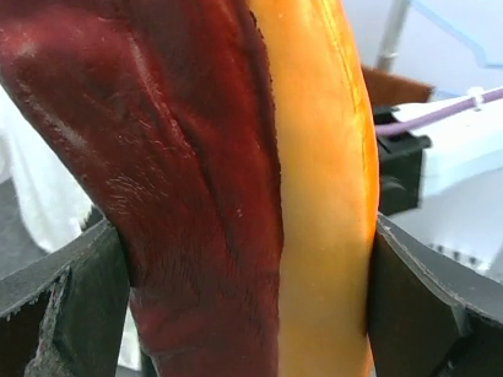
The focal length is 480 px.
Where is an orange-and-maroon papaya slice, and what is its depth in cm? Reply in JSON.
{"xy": [169, 39], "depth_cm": 10.1}
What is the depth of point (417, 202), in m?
0.339
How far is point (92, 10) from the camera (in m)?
0.103
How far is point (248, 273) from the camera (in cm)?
12.3
